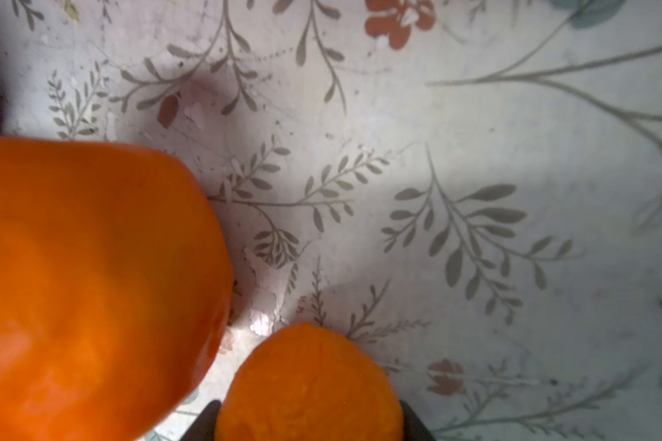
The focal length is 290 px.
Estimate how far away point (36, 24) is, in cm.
11.2
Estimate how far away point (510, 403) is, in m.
0.091
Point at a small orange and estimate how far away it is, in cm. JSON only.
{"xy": [310, 422], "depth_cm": 7.4}
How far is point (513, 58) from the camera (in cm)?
7.8
